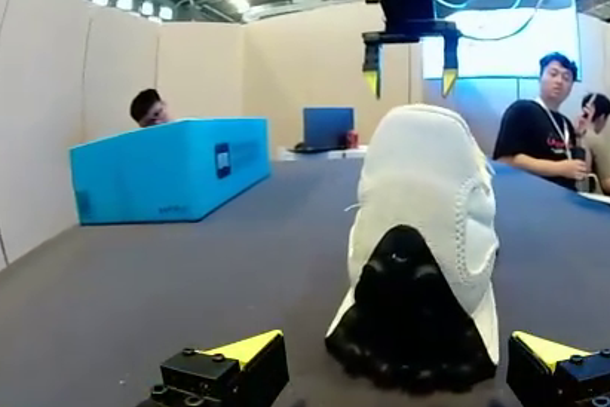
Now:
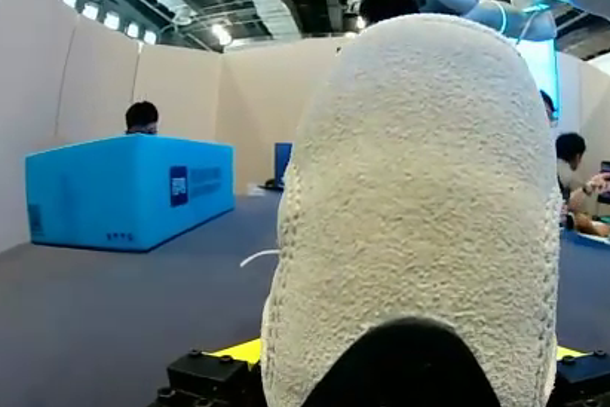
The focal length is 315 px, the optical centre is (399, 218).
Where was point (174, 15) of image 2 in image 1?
out of view
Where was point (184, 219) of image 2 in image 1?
[229, 188]
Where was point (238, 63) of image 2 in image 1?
[259, 31]
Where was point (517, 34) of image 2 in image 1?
[533, 4]
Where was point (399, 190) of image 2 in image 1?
[405, 188]
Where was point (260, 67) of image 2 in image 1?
[283, 34]
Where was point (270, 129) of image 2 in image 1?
[298, 93]
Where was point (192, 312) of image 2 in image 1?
[253, 267]
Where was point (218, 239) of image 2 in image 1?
[262, 205]
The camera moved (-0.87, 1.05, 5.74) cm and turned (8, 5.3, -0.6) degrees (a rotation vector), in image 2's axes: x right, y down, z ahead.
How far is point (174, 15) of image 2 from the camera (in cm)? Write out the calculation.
Same point in image 1: out of view, so can't triangulate
Depth by eye ≈ 353.5 cm
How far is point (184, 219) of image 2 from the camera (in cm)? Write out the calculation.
Same point in image 1: (229, 188)
Lens distortion: too large to triangulate
Depth by eye ≈ 39.4 cm
